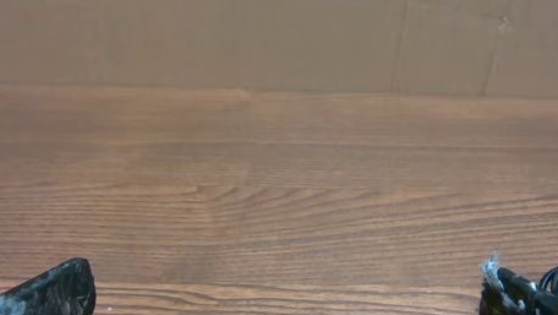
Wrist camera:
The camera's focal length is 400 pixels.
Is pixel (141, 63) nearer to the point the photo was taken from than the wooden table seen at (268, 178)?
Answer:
nope
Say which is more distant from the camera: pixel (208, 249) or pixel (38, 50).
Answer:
pixel (38, 50)
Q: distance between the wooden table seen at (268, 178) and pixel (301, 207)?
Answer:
approx. 2.3 inches
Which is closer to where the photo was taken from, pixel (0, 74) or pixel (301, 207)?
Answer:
pixel (301, 207)
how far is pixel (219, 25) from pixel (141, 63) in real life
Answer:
approx. 5.4 inches
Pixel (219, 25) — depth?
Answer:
approx. 22.5 inches
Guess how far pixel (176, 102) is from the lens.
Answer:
approx. 22.7 inches
